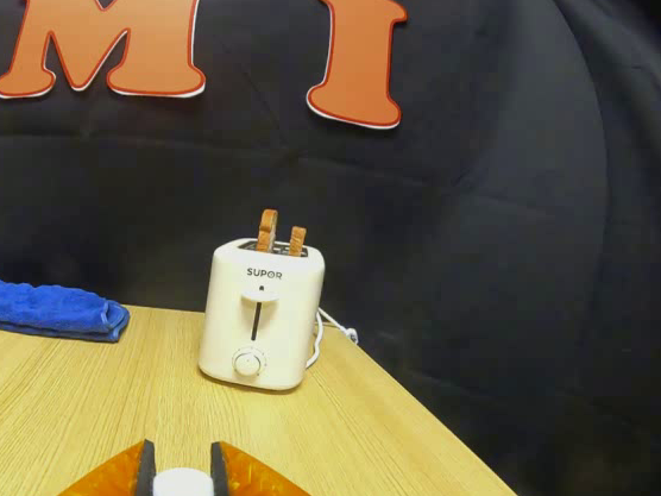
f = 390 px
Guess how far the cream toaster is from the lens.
381 millimeters
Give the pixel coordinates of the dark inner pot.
dark inner pot not found
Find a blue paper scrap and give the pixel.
not visible
